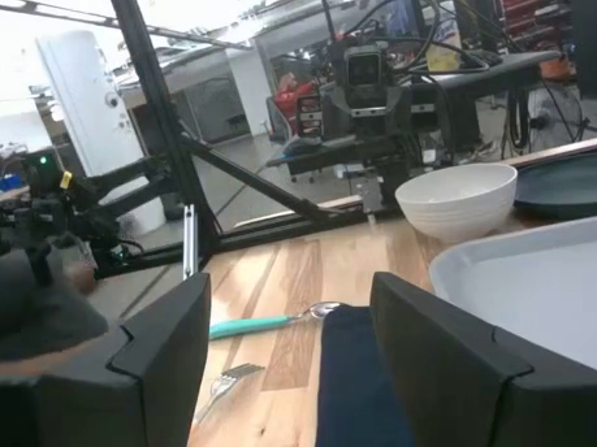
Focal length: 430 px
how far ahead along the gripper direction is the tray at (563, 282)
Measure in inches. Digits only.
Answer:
10.6
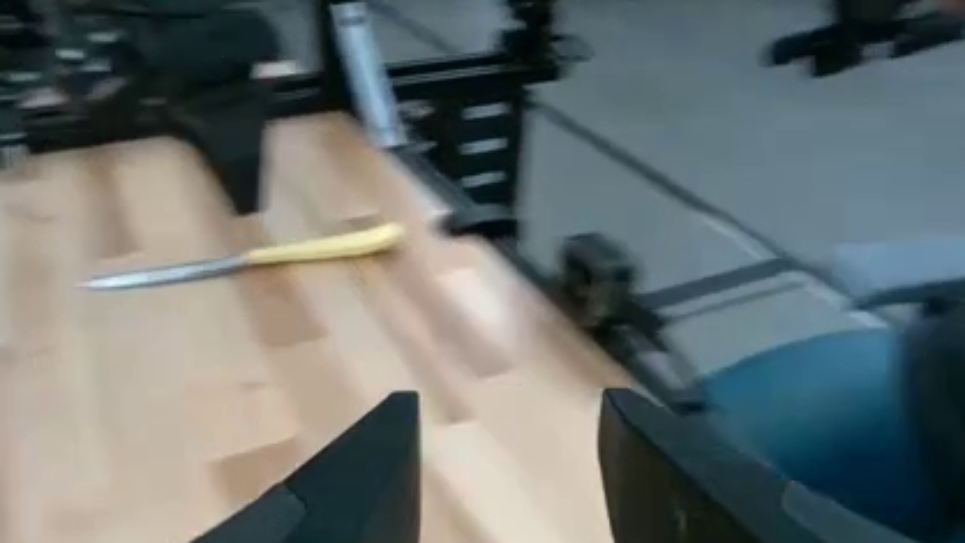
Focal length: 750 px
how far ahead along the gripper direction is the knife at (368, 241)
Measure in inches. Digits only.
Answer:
16.7
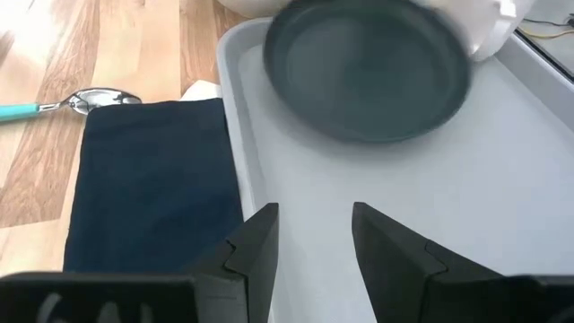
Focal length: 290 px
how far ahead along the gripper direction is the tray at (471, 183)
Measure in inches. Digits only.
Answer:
5.3
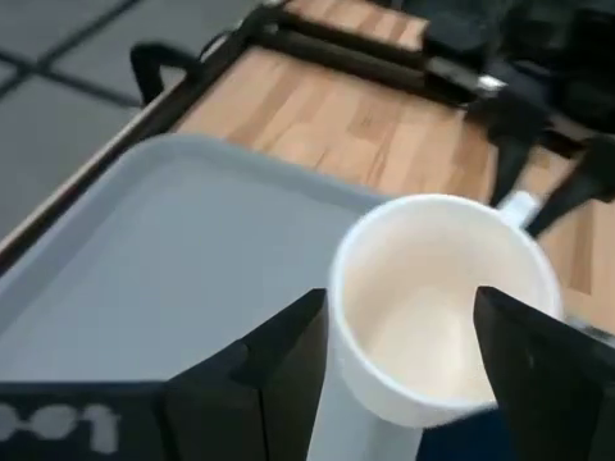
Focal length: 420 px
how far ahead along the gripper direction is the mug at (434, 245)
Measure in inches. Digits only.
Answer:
2.7
